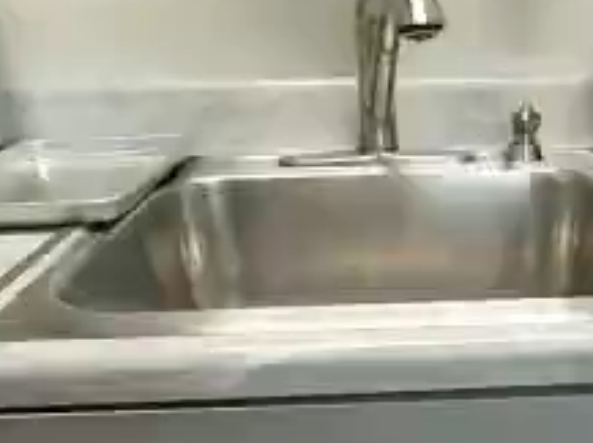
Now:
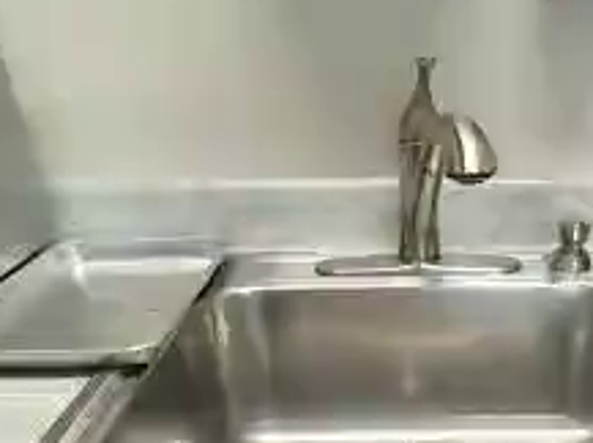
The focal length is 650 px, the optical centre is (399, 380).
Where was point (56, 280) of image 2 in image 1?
[20, 168]
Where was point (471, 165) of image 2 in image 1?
[420, 18]
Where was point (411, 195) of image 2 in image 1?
[368, 81]
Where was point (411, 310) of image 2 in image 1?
[370, 194]
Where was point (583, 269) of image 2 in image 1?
[535, 158]
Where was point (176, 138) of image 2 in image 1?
[139, 38]
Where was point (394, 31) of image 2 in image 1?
out of view
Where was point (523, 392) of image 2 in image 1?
[481, 278]
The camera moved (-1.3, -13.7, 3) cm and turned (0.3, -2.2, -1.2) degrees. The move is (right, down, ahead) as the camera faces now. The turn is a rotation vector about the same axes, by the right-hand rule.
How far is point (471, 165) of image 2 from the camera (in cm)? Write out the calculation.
Same point in image 1: (420, 18)
Lens distortion: small
With the camera's turn undone = (420, 18) rotated by (-0.3, 2.2, 1.2) degrees = (452, 22)
Shift in y = 22 - 165 = -143 px
Pixels from centre = 22 - 380 = -358 px
Depth = (focal length · move down - pixels from centre · move ahead) / shift = (650 · (-13.7) - (-358) · 3) / (-143) = (-8905 - (-1074)) / (-143) = -7831 / (-143) = 54.8 cm
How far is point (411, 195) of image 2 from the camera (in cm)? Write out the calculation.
Same point in image 1: (368, 81)
Lens distortion: small
With the camera's turn undone = (368, 81) rotated by (-0.3, 2.2, 1.2) degrees = (399, 85)
Shift in y = 85 - 195 = -110 px
Pixels from centre = 85 - 380 = -295 px
Depth = (focal length · move down - pixels from centre · move ahead) / shift = (650 · (-13.7) - (-295) · 3) / (-110) = (-8905 - (-885)) / (-110) = -8020 / (-110) = 72.9 cm
